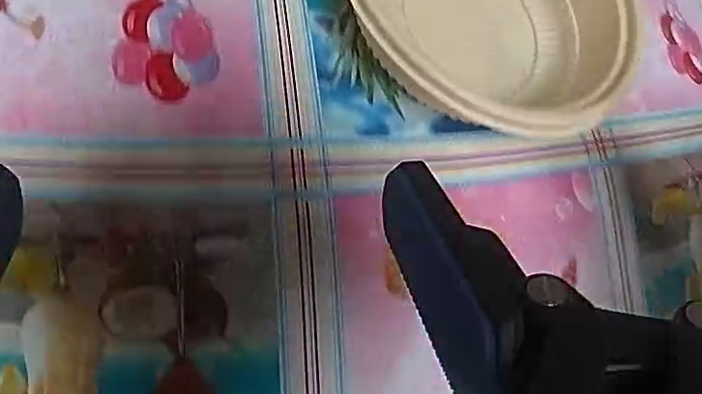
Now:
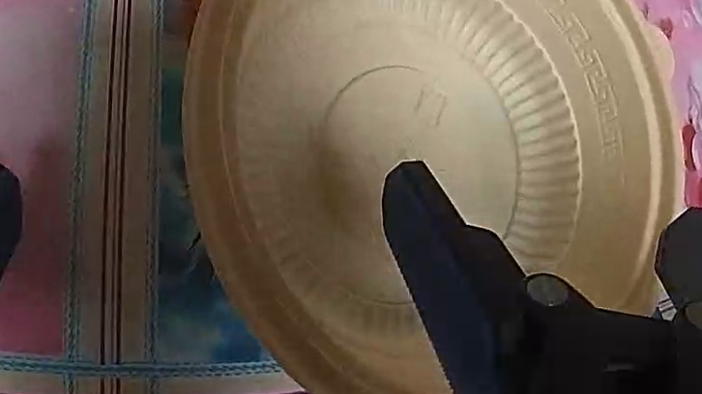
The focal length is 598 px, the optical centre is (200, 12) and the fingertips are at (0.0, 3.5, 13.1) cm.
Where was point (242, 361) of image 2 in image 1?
[379, 135]
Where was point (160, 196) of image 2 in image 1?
[312, 39]
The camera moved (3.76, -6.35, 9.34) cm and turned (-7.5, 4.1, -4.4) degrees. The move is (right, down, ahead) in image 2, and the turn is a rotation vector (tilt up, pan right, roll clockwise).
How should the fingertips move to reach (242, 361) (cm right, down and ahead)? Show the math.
Match in image 1: (379, 135)
Lens distortion: too large to triangulate
Depth ≈ 12.8 cm
Right of the camera ≈ 1.0 cm
Down from the camera ≈ 8.6 cm
Offset = (right, down, depth) - fingertips = (1.0, 8.6, 12.8) - (0.0, 3.5, 13.1) = (1.0, 5.1, -0.3) cm
Would closing now pinch that exact spot? no
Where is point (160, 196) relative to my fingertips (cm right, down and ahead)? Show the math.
Match in image 1: (312, 39)
Lens distortion: small
Corrected for the turn = (312, 39) rotated by (7.5, -4.1, 4.4) degrees = (269, -32)
Shift in y = -32 - 196 = -228 px
Pixels from centre = -32 - 12 = -44 px
Depth = (focal length × move down - pixels from centre × move ahead) / shift = (598 × (-6.35) - (-44) × 9.34) / (-228) = (-3797.3 - (-410.96)) / (-228) = -3386.34 / (-228) = 14.9 cm
Right of the camera ≈ -1.0 cm
Down from the camera ≈ 4.8 cm
Offset = (right, down, depth) - fingertips = (-1.0, 4.8, 14.9) - (0.0, 3.5, 13.1) = (-1.0, 1.3, 1.8) cm
Would closing now pinch that exact spot? maybe
